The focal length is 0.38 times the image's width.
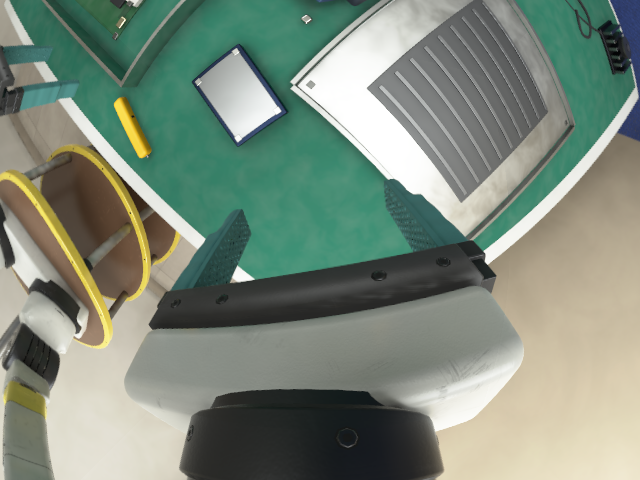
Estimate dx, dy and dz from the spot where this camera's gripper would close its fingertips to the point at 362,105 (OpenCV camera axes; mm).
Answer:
(73, -193, 162)

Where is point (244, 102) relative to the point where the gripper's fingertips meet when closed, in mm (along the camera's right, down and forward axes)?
(-113, -189, 138)

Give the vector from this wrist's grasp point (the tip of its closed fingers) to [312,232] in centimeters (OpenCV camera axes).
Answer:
(-1.0, 1.0, 28.2)

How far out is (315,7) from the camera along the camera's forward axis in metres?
0.258

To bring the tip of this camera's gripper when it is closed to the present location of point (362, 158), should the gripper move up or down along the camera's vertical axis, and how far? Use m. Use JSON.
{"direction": "up", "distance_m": 0.115}

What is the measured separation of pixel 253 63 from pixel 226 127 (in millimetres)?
113

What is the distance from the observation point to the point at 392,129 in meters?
0.366

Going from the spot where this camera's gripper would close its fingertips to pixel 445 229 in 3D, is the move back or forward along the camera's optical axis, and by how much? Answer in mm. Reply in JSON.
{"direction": "back", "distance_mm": 84}

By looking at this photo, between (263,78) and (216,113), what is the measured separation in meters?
0.094

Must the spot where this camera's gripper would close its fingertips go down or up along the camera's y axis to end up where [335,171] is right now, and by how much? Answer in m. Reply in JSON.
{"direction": "up", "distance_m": 0.094}

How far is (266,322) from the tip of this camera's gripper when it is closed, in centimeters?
13.0

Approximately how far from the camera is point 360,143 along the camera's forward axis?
14.97 inches

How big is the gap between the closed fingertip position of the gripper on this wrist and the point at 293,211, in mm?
264

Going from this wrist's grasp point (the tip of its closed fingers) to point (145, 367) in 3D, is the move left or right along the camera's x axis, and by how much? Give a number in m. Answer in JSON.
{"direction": "left", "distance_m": 0.046}

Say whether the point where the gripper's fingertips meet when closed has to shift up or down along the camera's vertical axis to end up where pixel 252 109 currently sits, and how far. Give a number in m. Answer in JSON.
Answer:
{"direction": "up", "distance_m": 0.178}

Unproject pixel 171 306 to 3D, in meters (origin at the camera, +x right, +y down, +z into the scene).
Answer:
(-0.054, 0.024, 0.074)

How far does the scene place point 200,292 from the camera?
0.079 metres

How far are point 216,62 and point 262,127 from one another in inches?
5.49

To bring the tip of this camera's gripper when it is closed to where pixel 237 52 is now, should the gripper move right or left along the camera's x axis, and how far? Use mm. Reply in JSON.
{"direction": "left", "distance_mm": 122}

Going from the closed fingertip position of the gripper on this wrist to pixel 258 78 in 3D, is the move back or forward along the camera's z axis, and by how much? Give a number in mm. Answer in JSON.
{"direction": "forward", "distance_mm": 121}
